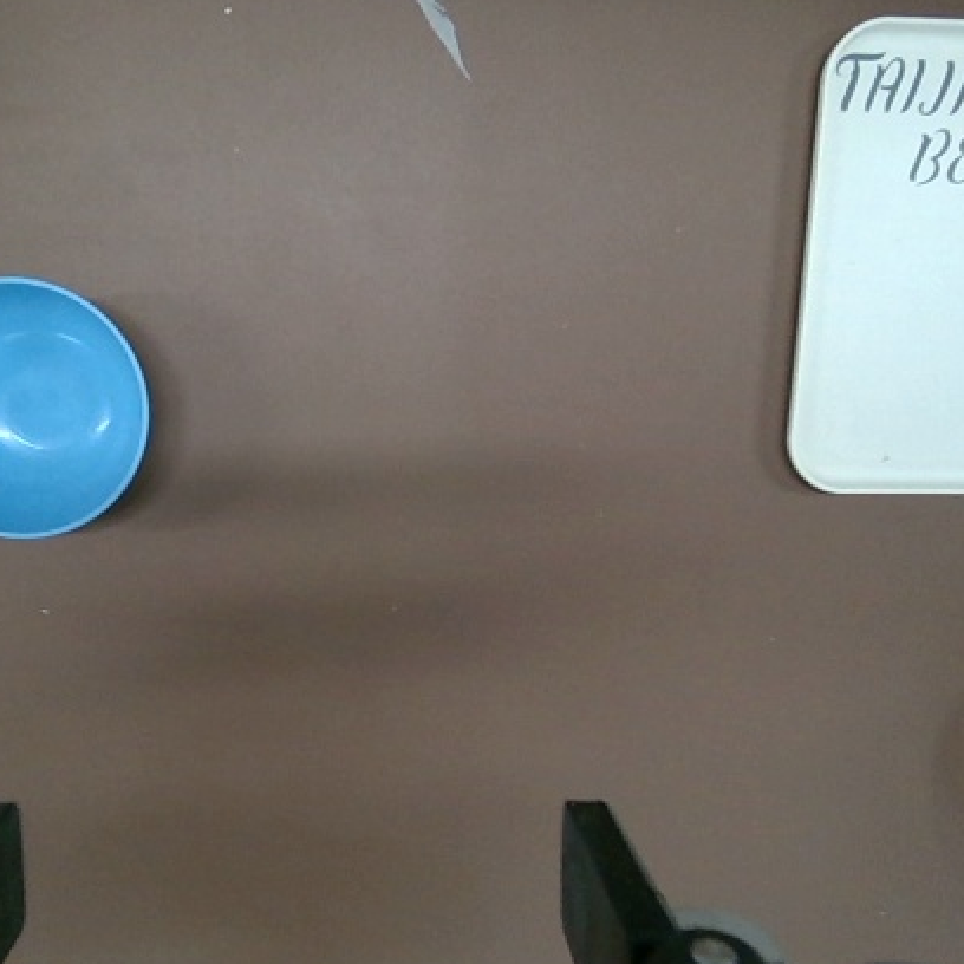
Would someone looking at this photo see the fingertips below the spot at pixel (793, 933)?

no

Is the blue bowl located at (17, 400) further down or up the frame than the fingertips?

up

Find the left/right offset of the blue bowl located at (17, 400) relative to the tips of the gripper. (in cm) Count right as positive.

-17.7

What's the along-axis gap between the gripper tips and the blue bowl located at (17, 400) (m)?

0.352

